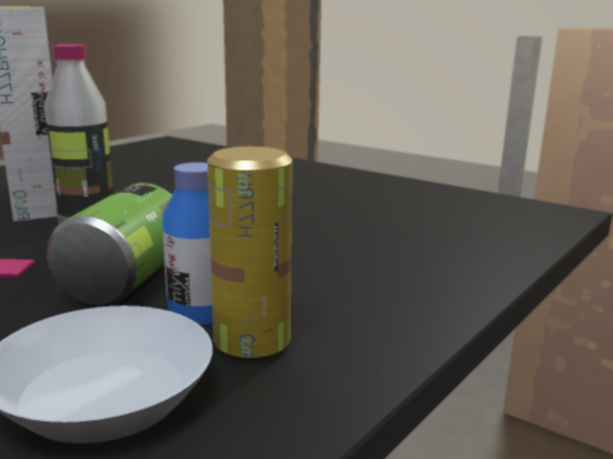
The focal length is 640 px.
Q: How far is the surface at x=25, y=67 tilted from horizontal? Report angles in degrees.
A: 90 deg
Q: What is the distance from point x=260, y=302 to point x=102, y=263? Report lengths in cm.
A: 14.4 centimeters
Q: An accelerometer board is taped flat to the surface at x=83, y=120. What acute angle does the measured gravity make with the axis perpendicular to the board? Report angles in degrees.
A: 90 deg
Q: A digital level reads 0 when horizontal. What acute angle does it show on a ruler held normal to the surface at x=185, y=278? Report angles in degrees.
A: 0 deg
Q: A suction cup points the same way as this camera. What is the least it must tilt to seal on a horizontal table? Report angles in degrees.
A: 71 deg
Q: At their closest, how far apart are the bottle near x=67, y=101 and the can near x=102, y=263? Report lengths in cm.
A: 8.4 centimeters
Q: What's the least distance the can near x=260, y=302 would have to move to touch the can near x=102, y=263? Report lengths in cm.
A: 7.5 centimeters
